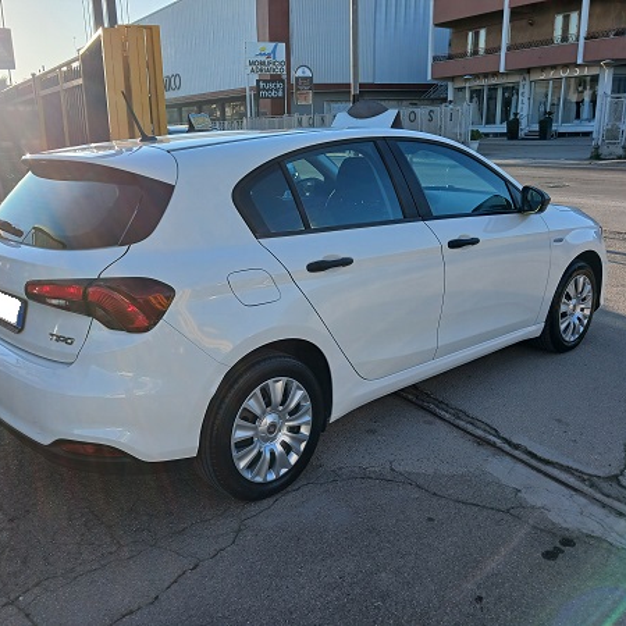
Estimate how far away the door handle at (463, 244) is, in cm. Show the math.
Edge pixels: (447, 244), (480, 240)
Real size: about 16.4 cm
Size in the image = sqrt((480 - 447)^2 + (244 - 240)^2) = 33 px
Focal length: about 650 px
Distance from the camera = focal length * real size / size in the image = 650 * 16.4 / 33 = 323.0 cm
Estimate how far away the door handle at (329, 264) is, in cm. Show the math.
Edge pixels: (306, 269), (353, 259)
Real size: about 19.7 cm
Size in the image = sqrt((353 - 306)^2 + (269 - 259)^2) = 48 px
Distance from the camera = focal length * real size / size in the image = 650 * 19.7 / 48 = 266.8 cm
